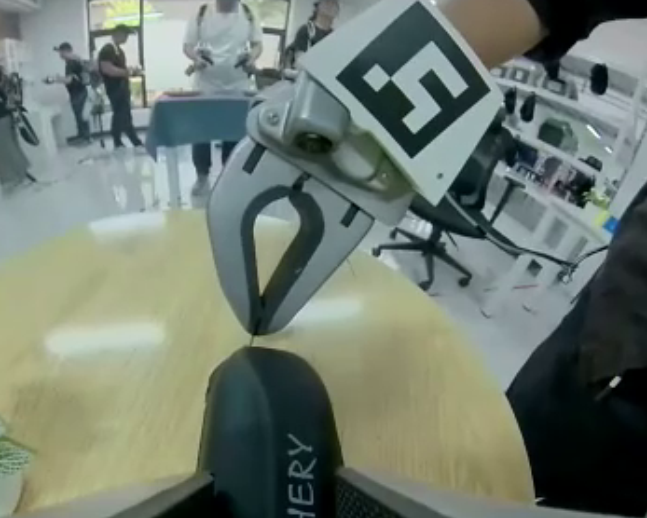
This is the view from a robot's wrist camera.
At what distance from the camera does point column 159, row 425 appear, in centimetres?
13.6 centimetres
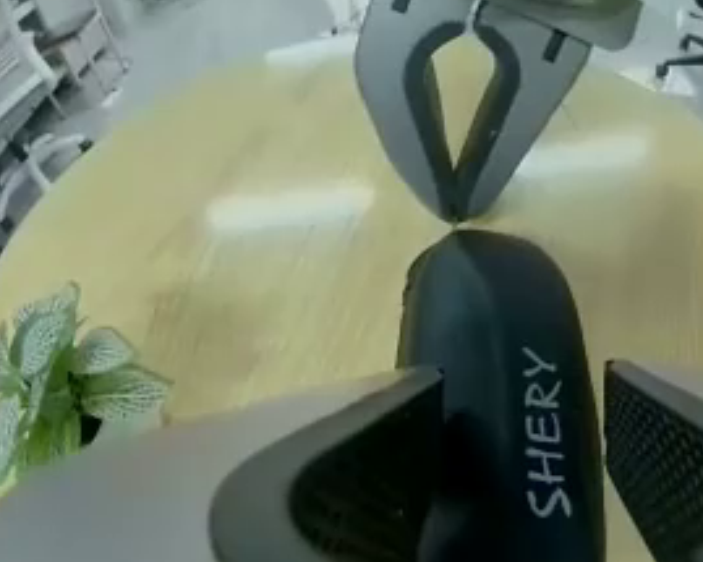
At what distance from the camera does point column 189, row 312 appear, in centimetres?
24.5 centimetres
